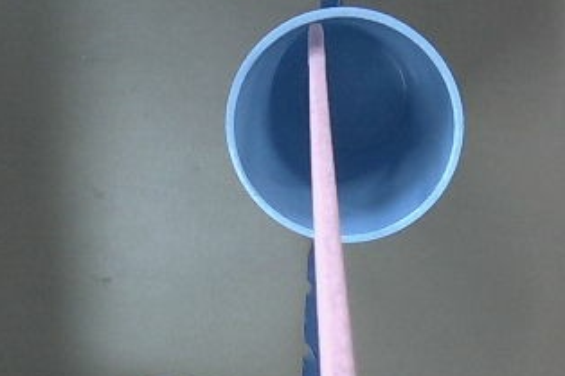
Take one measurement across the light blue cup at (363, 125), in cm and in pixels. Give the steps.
True size: about 7.9 cm
Edges: (227, 125), (463, 125)
Size in pixels = 463 - 227 = 236 px
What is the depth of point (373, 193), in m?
0.33
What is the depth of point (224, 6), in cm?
37.7
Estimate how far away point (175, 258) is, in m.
0.42
